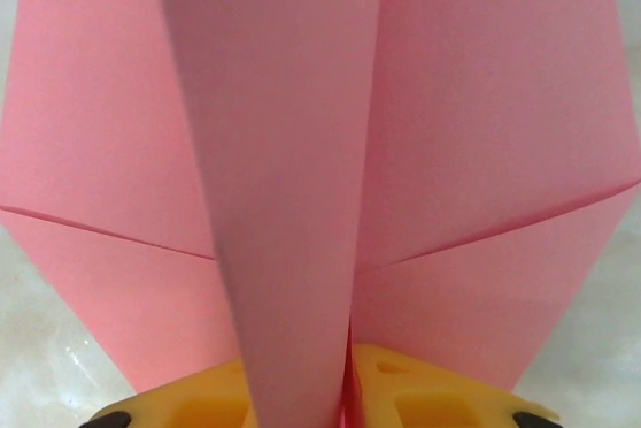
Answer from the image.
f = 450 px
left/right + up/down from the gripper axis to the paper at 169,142 left by 2.8 centimetres, up by 4.6 centimetres
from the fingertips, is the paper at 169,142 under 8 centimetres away yes
